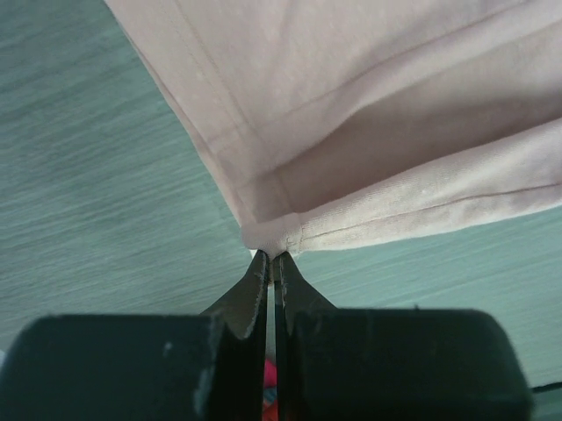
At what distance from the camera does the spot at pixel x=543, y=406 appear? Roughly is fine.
about 0.43 m

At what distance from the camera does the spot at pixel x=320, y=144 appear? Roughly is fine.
about 0.20 m

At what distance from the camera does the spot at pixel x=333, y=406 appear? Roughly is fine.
about 0.03 m

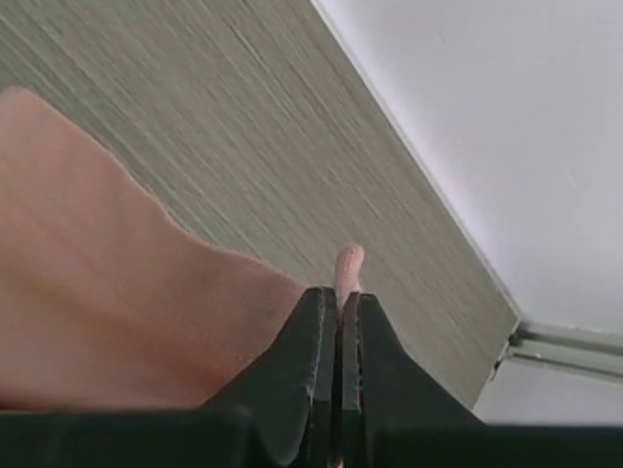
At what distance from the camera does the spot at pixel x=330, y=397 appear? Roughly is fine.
about 0.09 m

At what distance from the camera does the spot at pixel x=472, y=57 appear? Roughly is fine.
about 0.44 m

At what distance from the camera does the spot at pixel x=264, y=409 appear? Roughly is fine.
about 0.08 m

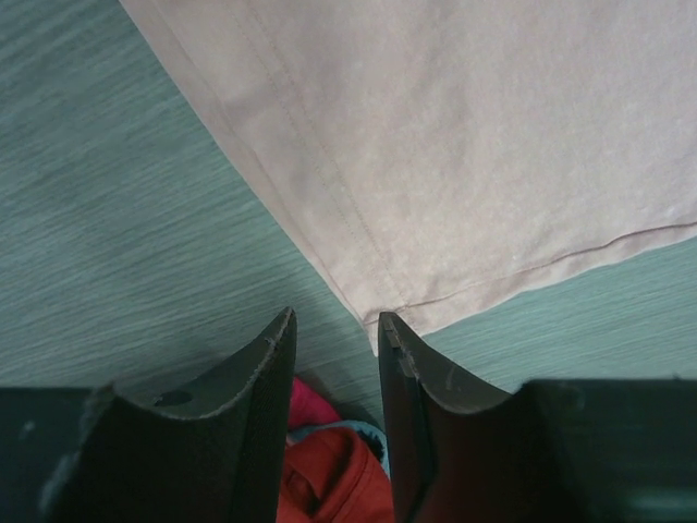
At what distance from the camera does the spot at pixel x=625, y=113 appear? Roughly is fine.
about 0.16 m

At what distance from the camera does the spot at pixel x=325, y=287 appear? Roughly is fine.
about 0.21 m

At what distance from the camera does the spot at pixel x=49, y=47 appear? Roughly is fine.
about 0.14 m

